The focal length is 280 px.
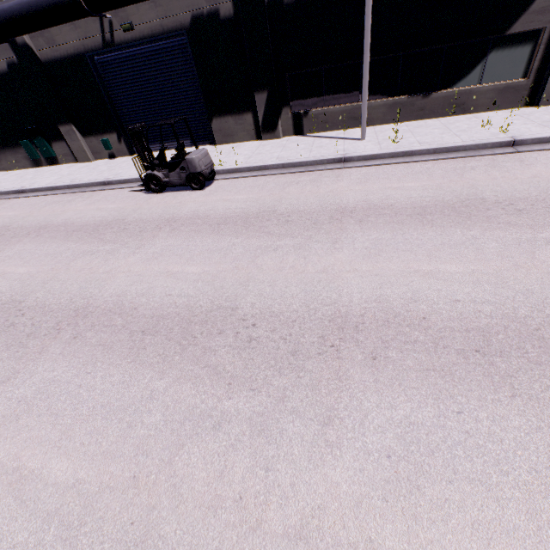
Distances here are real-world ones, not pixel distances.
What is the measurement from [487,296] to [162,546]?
200 inches

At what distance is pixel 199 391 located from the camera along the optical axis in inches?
145

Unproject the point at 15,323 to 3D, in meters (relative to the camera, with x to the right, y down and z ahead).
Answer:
(-5.18, 0.97, 5.48)

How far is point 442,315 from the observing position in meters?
4.04

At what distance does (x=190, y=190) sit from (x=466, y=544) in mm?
10546

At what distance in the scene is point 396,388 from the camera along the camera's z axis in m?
3.32

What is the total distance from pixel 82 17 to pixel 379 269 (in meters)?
14.9

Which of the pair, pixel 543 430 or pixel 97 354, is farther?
pixel 97 354

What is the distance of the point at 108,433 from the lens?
3432mm

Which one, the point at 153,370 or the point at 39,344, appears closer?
the point at 153,370

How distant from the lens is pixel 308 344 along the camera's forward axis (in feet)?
13.2

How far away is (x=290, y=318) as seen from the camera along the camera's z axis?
446 centimetres

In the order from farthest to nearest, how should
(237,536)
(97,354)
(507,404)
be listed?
(97,354) → (507,404) → (237,536)

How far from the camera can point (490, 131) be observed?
362 inches

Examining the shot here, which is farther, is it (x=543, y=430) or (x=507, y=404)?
(x=507, y=404)

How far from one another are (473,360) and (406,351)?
76cm

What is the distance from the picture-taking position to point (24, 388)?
13.7 ft

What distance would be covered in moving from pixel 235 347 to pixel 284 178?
23.1 feet

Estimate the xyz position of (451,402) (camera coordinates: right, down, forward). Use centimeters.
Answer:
(199, 144, 310)

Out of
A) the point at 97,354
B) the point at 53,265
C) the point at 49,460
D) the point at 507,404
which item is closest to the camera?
the point at 507,404

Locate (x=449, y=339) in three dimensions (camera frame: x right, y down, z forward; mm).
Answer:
(2369, 867, 3725)

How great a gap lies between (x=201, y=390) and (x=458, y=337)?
3.55m

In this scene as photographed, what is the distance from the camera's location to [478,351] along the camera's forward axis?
352 cm
